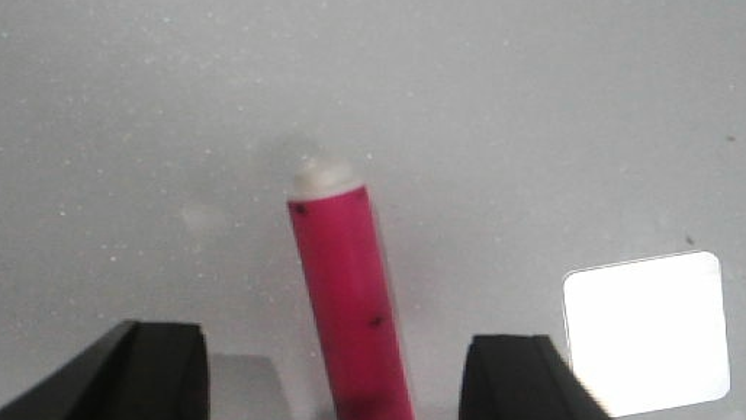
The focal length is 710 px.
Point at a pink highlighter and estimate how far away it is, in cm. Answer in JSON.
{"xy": [330, 202], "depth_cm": 12.9}
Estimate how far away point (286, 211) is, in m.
0.144
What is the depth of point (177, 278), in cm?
14.6
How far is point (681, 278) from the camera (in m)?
0.146
